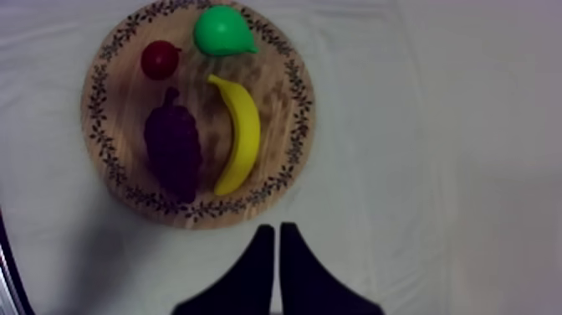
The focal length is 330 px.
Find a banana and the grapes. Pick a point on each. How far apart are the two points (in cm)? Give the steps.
Banana: pixel (237, 142), depth ≈ 37.7 cm
Grapes: pixel (172, 151), depth ≈ 33.0 cm
Difference across the image ≈ 6.5 cm
Depth difference = 37.7 − 33.0 = 4.7 cm
Distance = √(difference across the image² + depth difference²) = √(6.5² + 4.7²) = 8.0 cm
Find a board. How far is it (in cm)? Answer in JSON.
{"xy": [96, 110], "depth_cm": 33.0}
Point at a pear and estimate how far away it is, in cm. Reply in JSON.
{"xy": [221, 33], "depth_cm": 35.5}
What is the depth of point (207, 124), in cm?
39.1
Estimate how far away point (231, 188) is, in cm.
37.7
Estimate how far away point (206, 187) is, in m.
0.38
